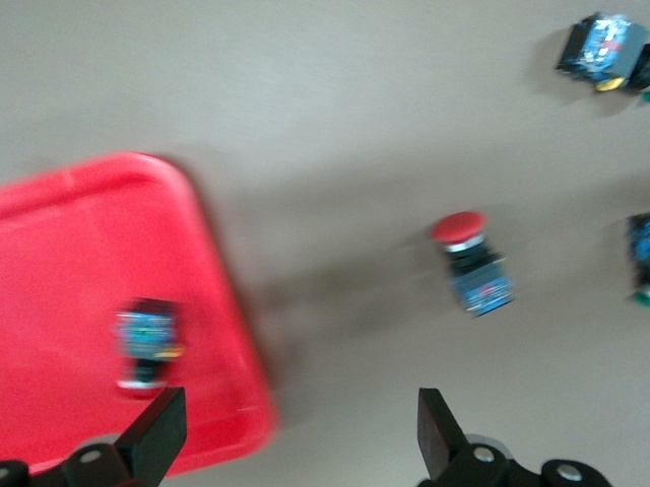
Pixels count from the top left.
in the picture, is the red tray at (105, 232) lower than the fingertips no
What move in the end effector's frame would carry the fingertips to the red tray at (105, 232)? left 16.5 cm; up 6.1 cm; forward 14.9 cm
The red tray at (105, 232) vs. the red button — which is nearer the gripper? the red button
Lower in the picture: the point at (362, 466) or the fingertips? the point at (362, 466)
